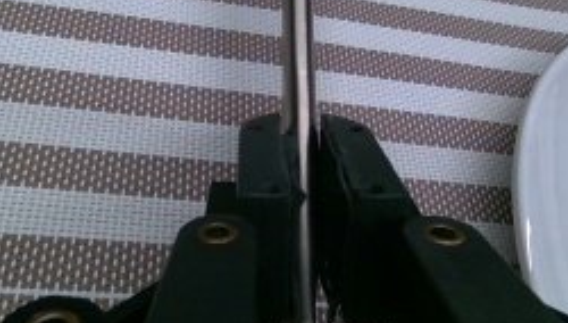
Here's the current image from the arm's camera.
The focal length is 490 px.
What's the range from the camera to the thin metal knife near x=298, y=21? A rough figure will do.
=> The thin metal knife near x=298, y=21 sits 10 cm from the camera.
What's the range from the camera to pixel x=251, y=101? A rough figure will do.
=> Pixel x=251, y=101 sits 14 cm from the camera.
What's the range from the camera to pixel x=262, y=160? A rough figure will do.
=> Pixel x=262, y=160 sits 9 cm from the camera.
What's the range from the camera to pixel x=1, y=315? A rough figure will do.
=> Pixel x=1, y=315 sits 10 cm from the camera.
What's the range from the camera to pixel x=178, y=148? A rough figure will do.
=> Pixel x=178, y=148 sits 13 cm from the camera.
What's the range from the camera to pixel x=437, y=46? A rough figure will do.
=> Pixel x=437, y=46 sits 17 cm from the camera.
